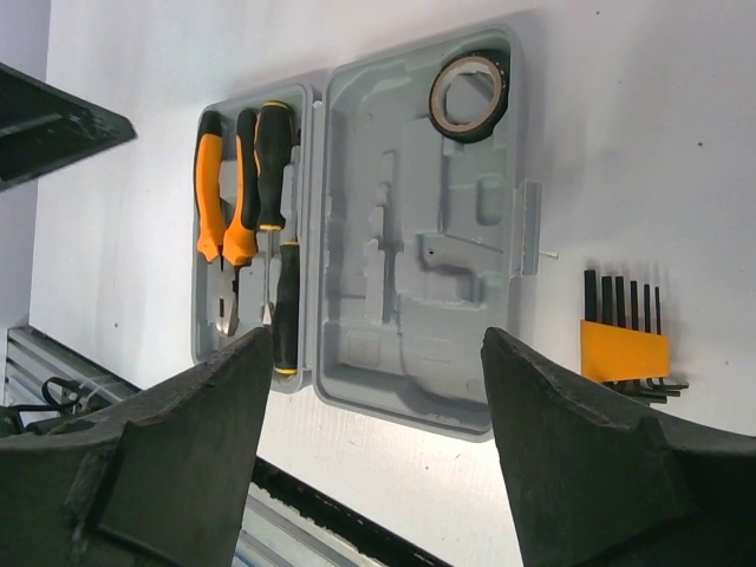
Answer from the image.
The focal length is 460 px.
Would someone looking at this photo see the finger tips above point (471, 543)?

yes

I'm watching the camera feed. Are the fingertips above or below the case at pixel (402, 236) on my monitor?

below

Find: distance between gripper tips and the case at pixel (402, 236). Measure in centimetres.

12.3 centimeters

